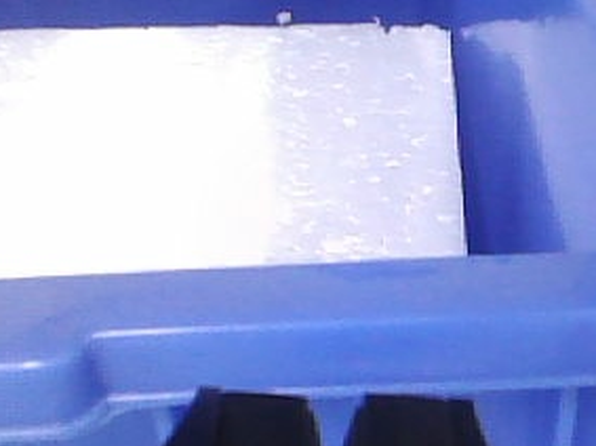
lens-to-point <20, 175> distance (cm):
39
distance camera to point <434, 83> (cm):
43
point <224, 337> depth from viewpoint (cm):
16
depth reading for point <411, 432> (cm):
11
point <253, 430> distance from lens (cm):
11
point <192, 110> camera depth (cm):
44
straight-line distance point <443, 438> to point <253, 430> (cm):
2
